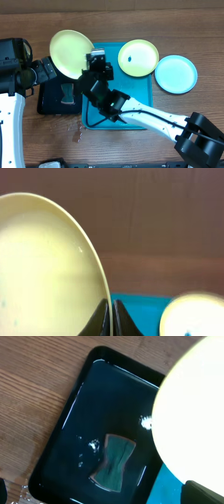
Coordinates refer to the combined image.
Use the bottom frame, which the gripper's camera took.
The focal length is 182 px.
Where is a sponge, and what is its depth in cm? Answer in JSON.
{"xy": [111, 469], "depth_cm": 30.2}
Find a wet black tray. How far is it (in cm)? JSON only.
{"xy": [77, 418], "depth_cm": 32.4}
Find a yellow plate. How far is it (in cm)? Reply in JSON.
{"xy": [221, 407], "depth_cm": 17.5}
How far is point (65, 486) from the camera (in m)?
0.317
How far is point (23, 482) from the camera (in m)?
0.313
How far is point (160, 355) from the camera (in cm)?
34.6
